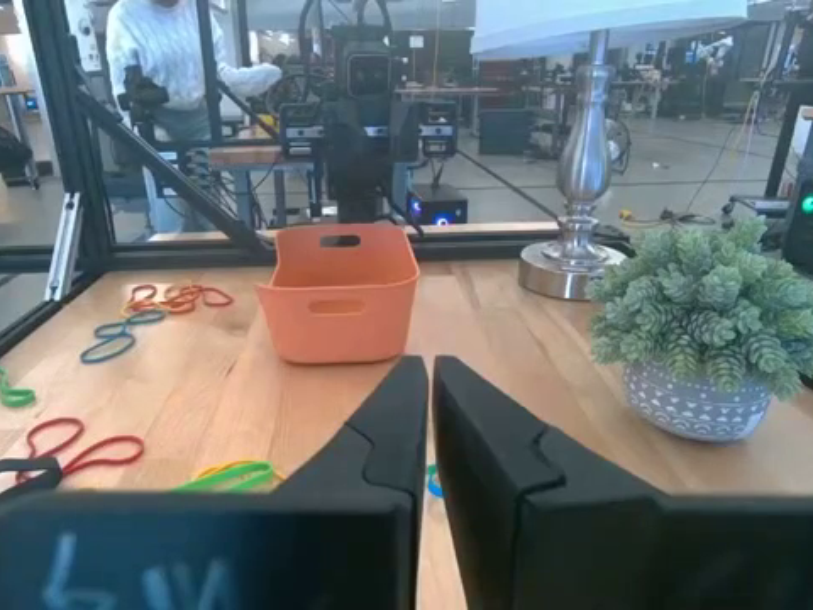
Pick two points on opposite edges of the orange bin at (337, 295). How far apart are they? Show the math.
Actual size ≈ 12.8 cm
Opposite edges: (260, 296), (414, 291)
Size in the image = sqrt((414 - 260)^2 + (296 - 291)^2) = 154 px
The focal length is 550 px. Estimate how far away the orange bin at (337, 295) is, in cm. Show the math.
Depth = focal length * actual size / size in the image = 550 * 12.8 / 154 = 45.7 cm
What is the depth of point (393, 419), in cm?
7.8
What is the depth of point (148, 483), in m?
0.355
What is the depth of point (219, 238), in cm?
82.6
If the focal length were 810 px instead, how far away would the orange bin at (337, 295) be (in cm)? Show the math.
Depth = focal length * actual size / size in the image = 810 * 12.8 / 154 = 67.3 cm
